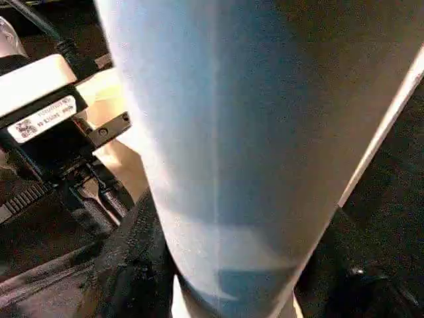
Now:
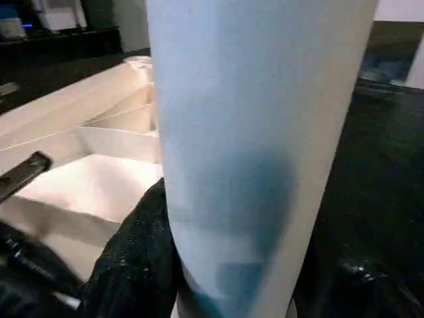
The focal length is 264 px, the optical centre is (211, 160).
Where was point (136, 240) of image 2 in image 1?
on the gripper
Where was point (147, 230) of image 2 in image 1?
on the gripper
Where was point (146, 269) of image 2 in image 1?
on the gripper
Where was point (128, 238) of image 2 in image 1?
on the gripper
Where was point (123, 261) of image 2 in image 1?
on the gripper
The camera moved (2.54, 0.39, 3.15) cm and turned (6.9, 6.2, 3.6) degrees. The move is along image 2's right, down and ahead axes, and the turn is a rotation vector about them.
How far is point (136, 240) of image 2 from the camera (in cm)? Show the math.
Match in image 1: it moves with the camera, so can't triangulate
Estimated depth ≈ 6.6 cm
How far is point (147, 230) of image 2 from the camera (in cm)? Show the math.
Match in image 1: it moves with the camera, so can't triangulate
Estimated depth ≈ 6.9 cm
